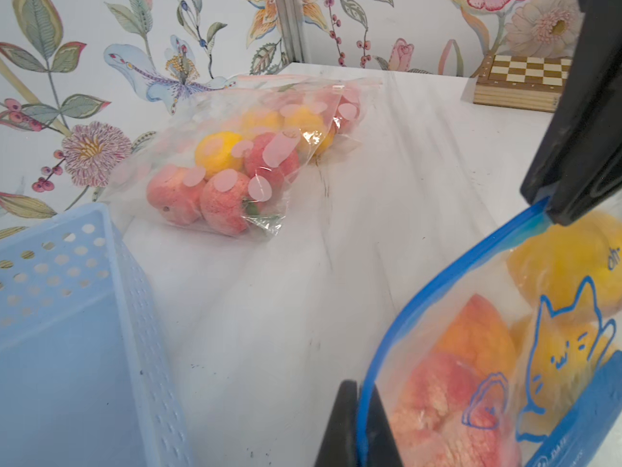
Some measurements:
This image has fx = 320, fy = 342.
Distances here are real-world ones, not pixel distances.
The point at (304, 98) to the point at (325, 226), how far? approx. 6.9 in
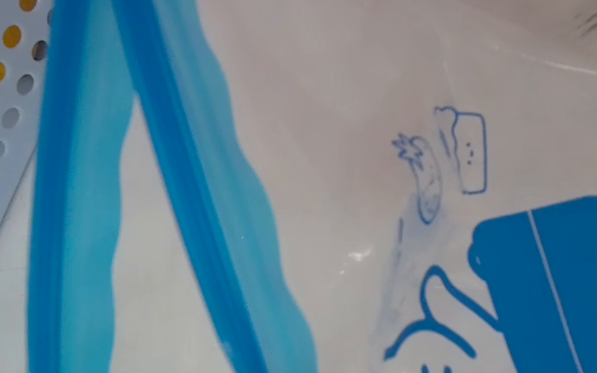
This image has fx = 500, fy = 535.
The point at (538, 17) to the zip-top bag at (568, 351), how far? approx. 4.8 in
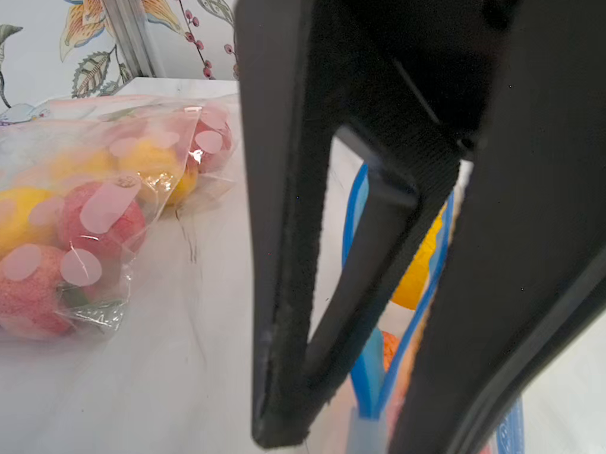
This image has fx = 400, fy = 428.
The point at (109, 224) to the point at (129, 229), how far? approx. 0.6 in
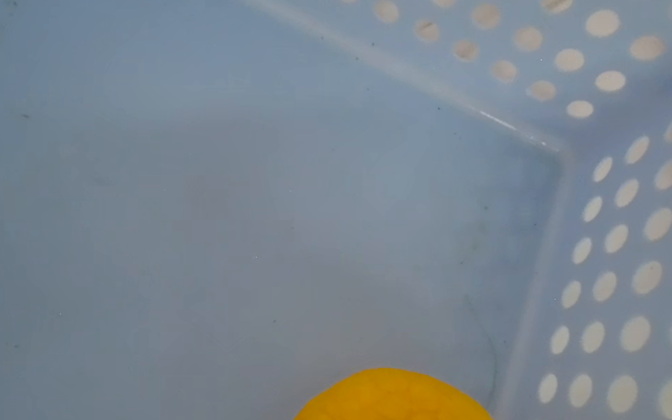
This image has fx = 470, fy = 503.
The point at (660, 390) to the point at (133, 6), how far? approx. 7.6 in
